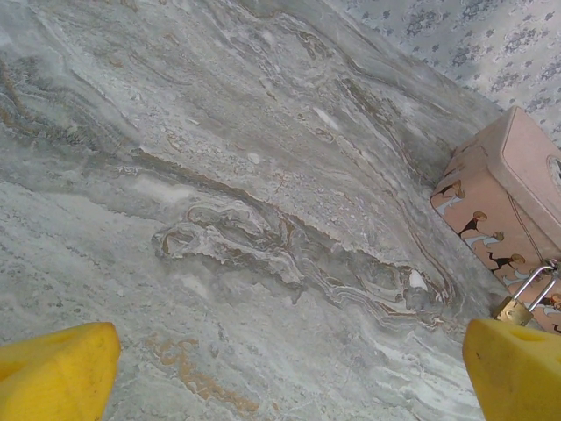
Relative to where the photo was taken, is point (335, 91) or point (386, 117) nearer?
point (335, 91)

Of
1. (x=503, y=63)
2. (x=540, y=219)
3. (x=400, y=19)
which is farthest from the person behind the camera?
(x=503, y=63)

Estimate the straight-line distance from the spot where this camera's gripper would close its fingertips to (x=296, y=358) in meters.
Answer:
0.134

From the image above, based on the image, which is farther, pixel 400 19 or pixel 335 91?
pixel 400 19

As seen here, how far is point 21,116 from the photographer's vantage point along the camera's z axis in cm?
19.7

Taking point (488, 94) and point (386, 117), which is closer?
point (386, 117)

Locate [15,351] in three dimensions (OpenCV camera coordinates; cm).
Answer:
(-5.9, 3.0, 7.4)

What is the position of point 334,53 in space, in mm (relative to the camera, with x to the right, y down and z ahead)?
(62, -196, 427)

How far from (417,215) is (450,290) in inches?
3.14

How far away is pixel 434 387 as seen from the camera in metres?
0.260

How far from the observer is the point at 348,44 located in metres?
0.461

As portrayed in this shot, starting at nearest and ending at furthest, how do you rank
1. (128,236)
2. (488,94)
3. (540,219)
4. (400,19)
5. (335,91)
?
(128,236)
(540,219)
(335,91)
(400,19)
(488,94)

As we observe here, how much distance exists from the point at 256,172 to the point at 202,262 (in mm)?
89

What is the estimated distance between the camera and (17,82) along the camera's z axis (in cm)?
20.5

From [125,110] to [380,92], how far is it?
1.058 ft

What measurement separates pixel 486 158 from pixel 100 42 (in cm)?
35.5

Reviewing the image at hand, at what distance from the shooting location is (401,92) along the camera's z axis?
47.5 cm

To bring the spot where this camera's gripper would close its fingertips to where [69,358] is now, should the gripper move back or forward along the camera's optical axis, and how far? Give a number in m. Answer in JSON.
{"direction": "back", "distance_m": 0.019}

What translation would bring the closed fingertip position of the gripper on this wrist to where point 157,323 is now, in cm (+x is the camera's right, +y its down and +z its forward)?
(-6.9, 2.5, 9.0)

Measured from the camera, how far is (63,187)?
0.190 meters

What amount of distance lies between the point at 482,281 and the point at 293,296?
240 mm

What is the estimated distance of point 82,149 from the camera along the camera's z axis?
20.6 centimetres

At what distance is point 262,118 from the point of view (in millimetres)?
302

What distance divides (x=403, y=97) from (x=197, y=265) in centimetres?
38.8

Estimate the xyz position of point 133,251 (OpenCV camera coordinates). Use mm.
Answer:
(-86, 23, 194)

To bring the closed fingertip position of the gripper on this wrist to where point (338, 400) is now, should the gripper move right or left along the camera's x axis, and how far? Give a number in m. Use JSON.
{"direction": "right", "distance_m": 0.033}

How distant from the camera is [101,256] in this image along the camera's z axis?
18.4 cm
